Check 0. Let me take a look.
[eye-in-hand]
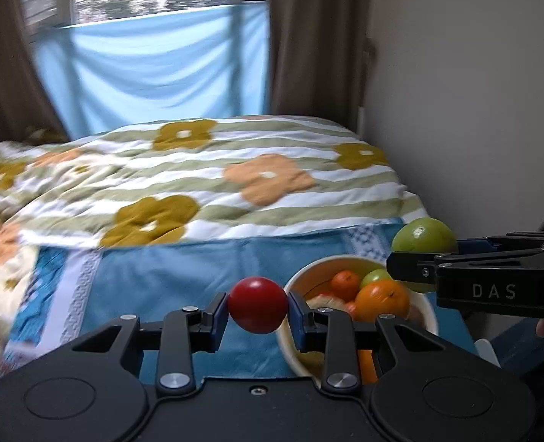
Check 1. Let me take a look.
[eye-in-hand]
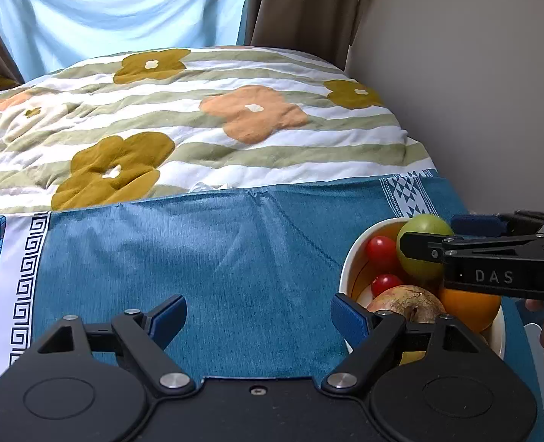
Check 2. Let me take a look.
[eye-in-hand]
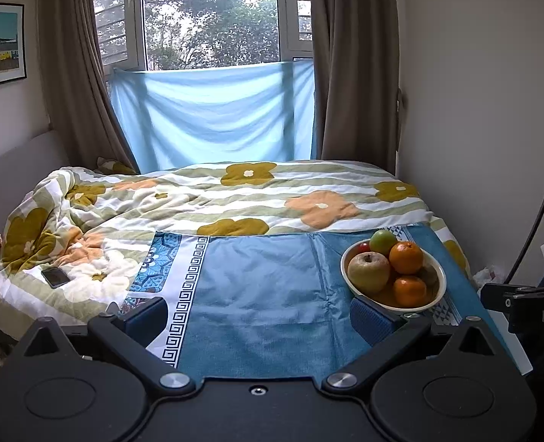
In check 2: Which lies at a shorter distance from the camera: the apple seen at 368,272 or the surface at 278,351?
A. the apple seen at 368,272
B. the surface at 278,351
B
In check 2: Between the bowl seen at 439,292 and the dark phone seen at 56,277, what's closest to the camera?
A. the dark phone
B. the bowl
B
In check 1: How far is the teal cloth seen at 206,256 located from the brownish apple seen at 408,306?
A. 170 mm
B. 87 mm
A
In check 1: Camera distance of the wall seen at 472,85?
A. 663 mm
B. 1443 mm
A
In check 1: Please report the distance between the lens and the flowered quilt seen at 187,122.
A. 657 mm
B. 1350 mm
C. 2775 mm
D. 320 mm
A
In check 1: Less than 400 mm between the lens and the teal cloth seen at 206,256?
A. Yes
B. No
A
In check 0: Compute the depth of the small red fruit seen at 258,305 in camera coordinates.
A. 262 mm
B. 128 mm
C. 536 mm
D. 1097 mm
B
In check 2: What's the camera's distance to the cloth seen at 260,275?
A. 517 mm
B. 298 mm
A
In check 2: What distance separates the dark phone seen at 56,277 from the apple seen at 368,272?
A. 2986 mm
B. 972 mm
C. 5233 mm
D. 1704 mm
B
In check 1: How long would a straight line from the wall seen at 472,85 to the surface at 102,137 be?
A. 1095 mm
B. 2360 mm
A
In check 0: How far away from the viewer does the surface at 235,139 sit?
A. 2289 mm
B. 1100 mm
B
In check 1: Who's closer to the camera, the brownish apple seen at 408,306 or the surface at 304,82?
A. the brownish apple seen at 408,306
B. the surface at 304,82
A
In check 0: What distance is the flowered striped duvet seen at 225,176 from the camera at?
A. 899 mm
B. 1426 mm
A
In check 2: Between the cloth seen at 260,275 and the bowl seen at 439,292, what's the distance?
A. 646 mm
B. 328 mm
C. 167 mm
B
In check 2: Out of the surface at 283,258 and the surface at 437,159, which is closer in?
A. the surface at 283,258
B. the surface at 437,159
A
